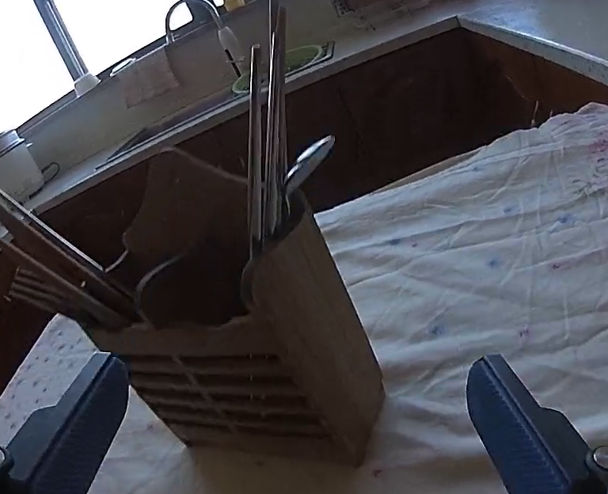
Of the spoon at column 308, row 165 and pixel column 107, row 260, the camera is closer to the spoon at column 308, row 165.
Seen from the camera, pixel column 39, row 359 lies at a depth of 55.0 cm.
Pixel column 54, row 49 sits 188.2 cm from the camera.
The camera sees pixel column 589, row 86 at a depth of 52.1 cm.
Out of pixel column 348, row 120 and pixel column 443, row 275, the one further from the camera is pixel column 348, row 120.
